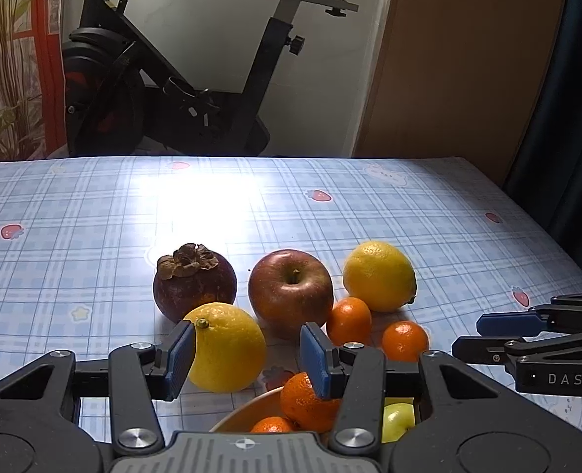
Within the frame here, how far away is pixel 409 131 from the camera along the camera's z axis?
0.65m

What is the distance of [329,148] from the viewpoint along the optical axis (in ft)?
4.51

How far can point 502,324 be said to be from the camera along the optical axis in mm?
241

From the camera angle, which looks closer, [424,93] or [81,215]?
[81,215]

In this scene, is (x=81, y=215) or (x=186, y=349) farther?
(x=81, y=215)

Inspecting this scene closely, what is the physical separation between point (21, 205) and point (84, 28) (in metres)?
0.89

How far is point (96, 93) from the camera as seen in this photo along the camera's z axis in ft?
3.23

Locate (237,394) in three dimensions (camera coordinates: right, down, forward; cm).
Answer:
(-3.4, 10.7, 23.1)

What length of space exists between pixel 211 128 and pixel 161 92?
20.7 cm

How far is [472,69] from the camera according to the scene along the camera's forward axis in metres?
0.55

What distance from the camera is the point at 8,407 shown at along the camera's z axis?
0.176 ft

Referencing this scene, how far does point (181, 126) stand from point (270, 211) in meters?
0.78

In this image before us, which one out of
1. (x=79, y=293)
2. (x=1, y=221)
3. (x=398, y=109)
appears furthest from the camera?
(x=398, y=109)

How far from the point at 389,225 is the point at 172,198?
9.80 inches

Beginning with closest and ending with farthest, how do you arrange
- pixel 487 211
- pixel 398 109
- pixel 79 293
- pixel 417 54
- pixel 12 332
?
pixel 12 332, pixel 79 293, pixel 487 211, pixel 417 54, pixel 398 109

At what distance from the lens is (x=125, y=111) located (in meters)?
1.04

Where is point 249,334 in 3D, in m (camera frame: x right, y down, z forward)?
(-0.023, 0.057, 0.209)

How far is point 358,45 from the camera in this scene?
1.11 m

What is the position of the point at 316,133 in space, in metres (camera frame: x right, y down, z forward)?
(0.100, -0.385, 1.346)

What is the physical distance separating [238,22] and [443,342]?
1214 millimetres

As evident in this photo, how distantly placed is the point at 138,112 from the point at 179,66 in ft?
1.00

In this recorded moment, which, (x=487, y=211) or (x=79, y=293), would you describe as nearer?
(x=79, y=293)

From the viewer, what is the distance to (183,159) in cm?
46.4
